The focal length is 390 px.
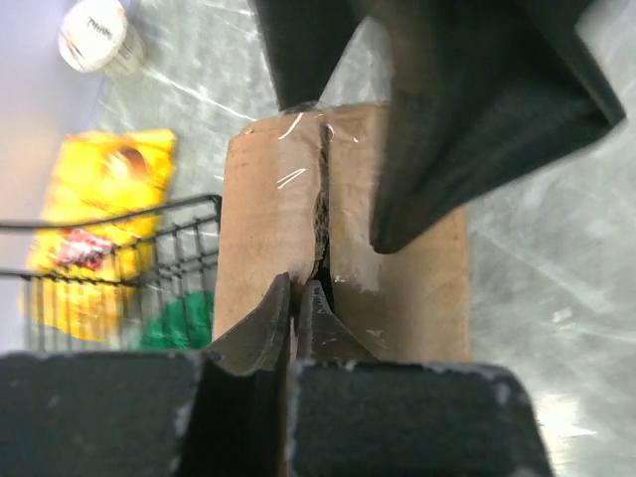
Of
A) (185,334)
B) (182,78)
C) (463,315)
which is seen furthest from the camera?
(182,78)

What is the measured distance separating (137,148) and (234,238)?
13.45 inches

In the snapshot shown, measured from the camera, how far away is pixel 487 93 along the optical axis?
90 millimetres

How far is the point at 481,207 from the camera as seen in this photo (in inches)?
13.73

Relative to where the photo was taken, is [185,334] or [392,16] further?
[185,334]

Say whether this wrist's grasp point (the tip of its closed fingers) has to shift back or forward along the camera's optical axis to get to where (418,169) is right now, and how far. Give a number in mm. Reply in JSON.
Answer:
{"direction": "back", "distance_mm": 54}

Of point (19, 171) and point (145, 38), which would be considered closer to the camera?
point (19, 171)

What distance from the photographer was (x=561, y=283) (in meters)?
0.320

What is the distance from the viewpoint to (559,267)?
0.322 meters

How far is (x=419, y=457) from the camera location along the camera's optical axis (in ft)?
0.095

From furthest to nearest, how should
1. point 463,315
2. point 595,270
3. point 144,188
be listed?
point 144,188
point 595,270
point 463,315

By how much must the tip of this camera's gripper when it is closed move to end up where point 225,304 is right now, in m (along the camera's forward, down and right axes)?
(0.013, 0.009, -0.032)

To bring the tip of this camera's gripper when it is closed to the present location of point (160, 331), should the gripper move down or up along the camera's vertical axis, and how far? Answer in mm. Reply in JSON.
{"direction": "down", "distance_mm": 44}

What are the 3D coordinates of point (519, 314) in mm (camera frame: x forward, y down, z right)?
(325, 62, 170)

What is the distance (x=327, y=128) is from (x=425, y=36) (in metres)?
0.098

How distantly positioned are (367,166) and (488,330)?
24.2cm

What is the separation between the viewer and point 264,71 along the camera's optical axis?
444mm

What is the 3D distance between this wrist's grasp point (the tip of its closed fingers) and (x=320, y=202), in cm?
3.4

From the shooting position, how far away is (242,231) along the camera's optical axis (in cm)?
16.5

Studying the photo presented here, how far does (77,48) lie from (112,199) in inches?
7.63

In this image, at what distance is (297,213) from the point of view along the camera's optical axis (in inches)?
6.15

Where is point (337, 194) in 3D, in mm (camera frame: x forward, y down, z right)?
(154, -18, 8)

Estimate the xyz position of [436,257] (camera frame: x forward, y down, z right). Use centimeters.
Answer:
(14.3, 0.6, 4.4)

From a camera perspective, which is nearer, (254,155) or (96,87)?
(254,155)

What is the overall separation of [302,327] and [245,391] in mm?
52

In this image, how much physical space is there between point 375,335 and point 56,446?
0.123 meters

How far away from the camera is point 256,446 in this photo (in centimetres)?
6.1
